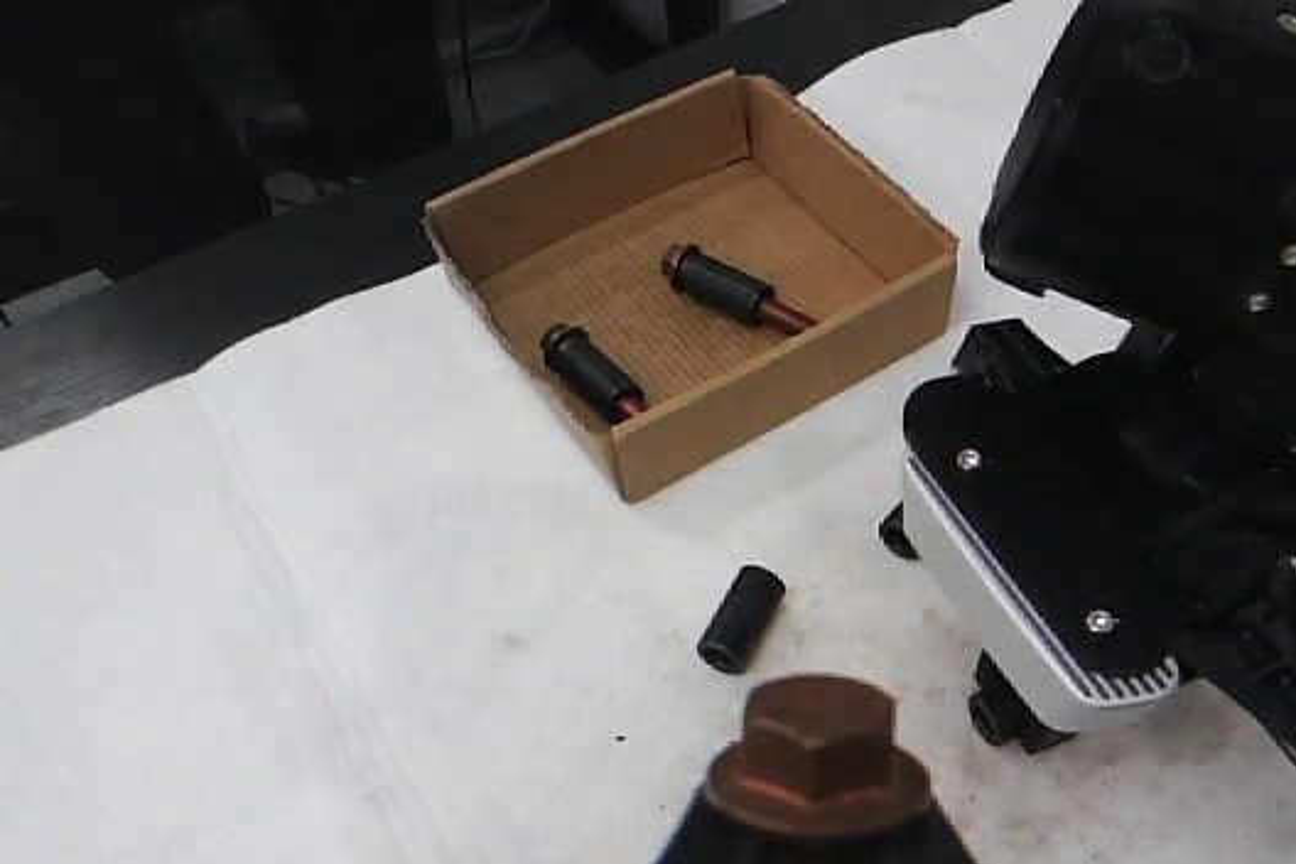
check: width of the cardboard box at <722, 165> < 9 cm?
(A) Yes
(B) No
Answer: B
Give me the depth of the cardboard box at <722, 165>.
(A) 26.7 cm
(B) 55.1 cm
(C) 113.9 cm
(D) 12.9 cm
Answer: B
